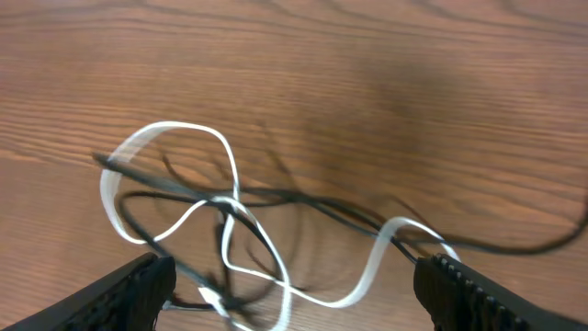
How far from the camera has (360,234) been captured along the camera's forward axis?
27.7 centimetres

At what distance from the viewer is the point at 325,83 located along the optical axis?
1.087 feet

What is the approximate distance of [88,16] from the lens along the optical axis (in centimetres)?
42.0

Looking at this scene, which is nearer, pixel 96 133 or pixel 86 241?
pixel 86 241

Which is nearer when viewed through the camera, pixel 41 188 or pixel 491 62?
pixel 491 62

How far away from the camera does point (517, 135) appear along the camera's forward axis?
0.932 ft

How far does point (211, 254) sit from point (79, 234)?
0.15 m

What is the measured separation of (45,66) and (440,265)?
1.710 ft

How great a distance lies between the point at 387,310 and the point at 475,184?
0.14 meters

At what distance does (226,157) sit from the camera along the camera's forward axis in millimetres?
320

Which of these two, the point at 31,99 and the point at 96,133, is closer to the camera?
the point at 96,133

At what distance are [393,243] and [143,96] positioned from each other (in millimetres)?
328

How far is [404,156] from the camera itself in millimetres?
293

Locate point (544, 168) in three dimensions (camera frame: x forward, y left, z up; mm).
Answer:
(272, -228, -3)

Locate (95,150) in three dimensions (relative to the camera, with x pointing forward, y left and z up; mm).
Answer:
(347, 236, 18)

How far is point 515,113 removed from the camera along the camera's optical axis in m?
0.29

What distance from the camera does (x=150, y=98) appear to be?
35.9 centimetres
